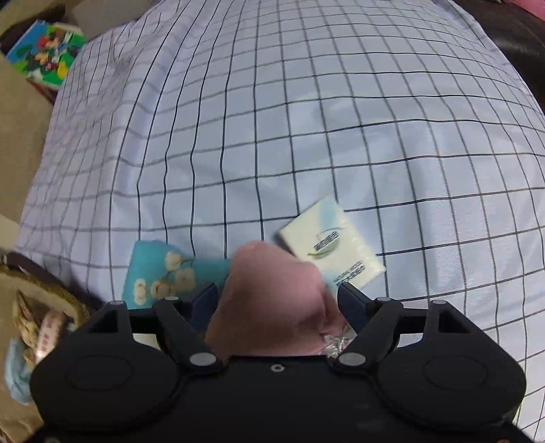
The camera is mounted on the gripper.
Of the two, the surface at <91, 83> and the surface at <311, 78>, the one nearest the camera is the surface at <311, 78>.
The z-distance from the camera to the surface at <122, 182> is 225 millimeters.
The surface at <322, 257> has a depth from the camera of 185 millimeters.
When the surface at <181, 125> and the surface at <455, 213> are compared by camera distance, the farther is the surface at <181, 125>.
